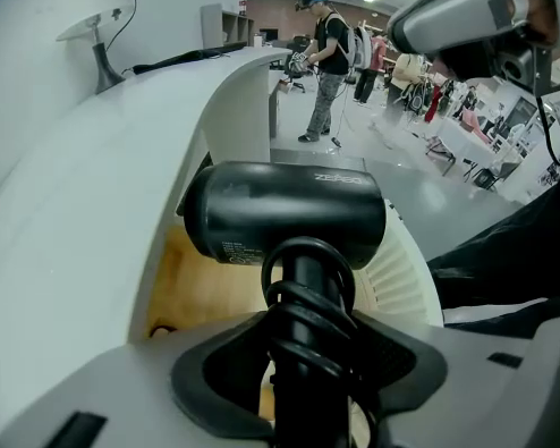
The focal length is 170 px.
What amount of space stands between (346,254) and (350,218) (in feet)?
0.082

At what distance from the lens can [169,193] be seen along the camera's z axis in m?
0.070

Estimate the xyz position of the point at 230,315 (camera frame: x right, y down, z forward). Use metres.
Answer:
(-0.082, 0.144, 0.251)

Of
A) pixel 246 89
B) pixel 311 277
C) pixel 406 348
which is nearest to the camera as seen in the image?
pixel 406 348

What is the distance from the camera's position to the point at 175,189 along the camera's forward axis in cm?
7.3

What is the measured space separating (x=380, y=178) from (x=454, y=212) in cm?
75.0

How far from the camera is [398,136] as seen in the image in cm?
191.4

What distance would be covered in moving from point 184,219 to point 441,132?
8.853 feet

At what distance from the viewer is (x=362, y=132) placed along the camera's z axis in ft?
6.442

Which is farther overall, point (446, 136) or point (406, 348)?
point (446, 136)

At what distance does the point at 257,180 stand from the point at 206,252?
0.064 m

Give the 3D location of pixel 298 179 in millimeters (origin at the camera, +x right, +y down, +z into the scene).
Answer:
(12, -29, 111)

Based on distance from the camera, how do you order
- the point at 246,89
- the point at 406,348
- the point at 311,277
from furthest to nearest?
the point at 246,89 > the point at 311,277 > the point at 406,348

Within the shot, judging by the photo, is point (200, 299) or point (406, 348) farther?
point (200, 299)

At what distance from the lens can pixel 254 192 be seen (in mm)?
110

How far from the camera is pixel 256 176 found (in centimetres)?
11.3

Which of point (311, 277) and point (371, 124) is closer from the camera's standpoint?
point (311, 277)

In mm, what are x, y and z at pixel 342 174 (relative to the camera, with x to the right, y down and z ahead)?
(43, -35, 112)

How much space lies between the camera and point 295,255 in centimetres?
10.5

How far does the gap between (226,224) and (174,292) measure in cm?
24.6

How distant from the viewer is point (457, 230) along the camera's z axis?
36.10 inches

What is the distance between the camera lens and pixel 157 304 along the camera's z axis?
24.9 cm

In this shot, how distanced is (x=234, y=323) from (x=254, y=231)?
57 mm
